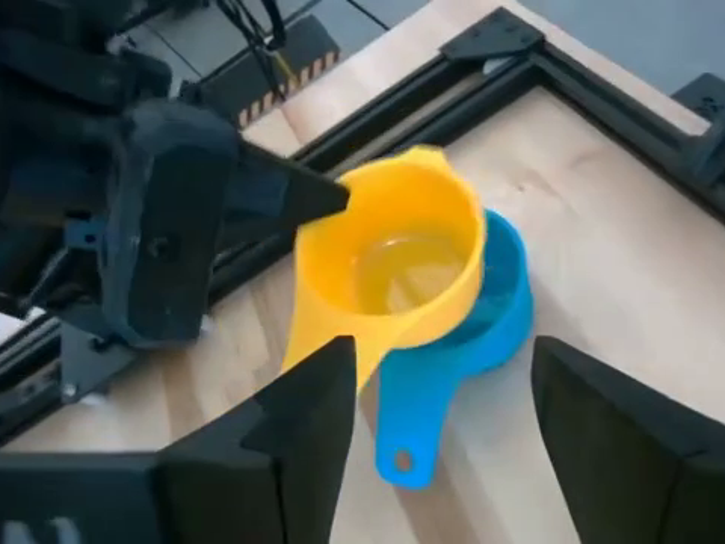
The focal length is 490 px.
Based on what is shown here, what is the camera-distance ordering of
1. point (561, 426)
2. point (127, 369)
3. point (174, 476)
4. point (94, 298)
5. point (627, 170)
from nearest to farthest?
point (174, 476) < point (561, 426) < point (627, 170) < point (94, 298) < point (127, 369)

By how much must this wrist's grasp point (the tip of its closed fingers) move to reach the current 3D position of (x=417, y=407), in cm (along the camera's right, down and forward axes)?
(0.8, 4.5, 12.5)

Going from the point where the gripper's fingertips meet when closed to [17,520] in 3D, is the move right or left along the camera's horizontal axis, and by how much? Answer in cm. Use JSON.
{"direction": "left", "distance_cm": 4.3}

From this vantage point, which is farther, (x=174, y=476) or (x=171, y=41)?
(x=171, y=41)

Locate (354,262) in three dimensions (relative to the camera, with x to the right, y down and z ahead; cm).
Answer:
(-0.4, -0.5, 25.1)

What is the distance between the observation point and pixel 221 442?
63mm

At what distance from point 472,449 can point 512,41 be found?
296 millimetres

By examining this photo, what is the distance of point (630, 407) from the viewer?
69 mm

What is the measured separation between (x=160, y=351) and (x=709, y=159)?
38.6 cm

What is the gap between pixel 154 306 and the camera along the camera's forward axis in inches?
5.34

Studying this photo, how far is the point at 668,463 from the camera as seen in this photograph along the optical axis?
0.057 metres

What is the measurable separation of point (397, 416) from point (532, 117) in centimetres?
23.7

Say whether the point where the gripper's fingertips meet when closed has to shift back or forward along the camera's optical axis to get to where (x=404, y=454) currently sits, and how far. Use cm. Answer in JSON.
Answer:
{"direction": "forward", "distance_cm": 12.2}

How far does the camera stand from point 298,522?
6.6 cm

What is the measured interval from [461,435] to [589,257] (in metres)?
0.125

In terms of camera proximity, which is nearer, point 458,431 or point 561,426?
point 561,426

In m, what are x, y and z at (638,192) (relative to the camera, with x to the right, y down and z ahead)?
(0.165, -0.047, 0.281)

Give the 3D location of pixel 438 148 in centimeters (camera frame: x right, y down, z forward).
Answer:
(5.8, -9.3, 36.9)

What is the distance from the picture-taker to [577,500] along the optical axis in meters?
0.081

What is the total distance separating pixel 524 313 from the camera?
9.91 inches

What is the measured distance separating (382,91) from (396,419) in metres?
0.303

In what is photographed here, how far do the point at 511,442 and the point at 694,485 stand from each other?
20.4 cm

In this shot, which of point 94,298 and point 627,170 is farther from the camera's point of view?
point 94,298

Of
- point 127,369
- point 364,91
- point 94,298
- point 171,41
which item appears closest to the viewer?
point 94,298

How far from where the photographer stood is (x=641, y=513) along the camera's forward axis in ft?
0.207

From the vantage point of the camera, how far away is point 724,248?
0.243 m

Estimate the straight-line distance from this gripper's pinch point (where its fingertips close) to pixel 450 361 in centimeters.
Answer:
13.1
